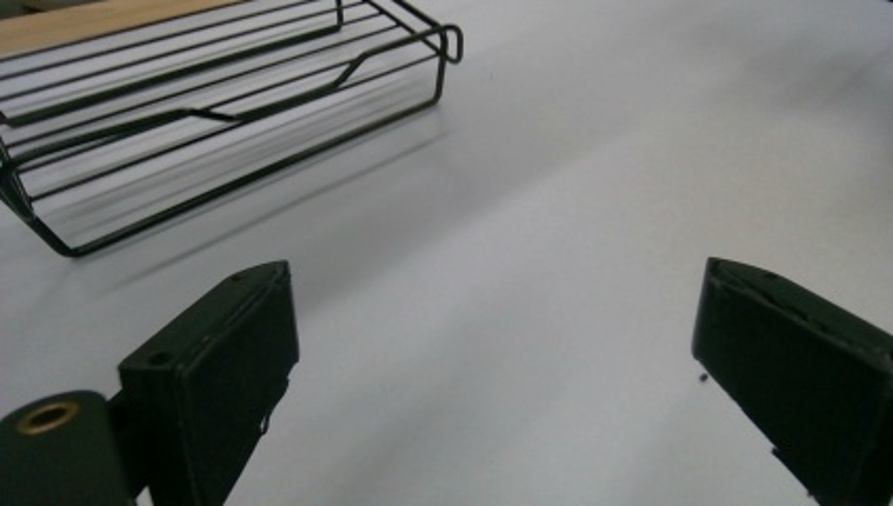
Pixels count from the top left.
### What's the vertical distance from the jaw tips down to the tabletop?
6.7 centimeters.

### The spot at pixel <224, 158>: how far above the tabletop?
0.0 centimeters.

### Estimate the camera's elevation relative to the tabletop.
16.0 centimeters.

